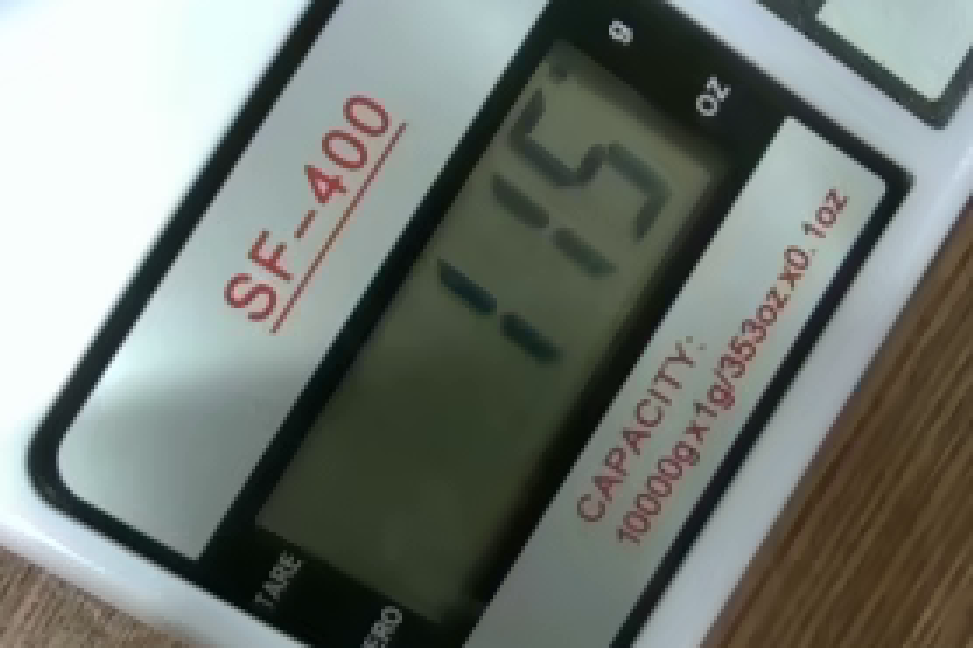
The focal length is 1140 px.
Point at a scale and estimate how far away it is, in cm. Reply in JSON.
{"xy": [330, 229], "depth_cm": 10.1}
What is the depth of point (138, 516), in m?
0.099
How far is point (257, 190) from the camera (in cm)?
9.9
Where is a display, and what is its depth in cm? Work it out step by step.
Location: (414, 471)
Edges: (357, 577), (647, 101)
Apparent size = sqrt((647 - 357)^2 + (577 - 101)^2) = 557 px
Actual size ≈ 5.1 cm
Distance from the camera = focal length * actual size / apparent size = 1140 * 5.1 / 557 = 10.4 cm
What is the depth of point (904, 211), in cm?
11.1
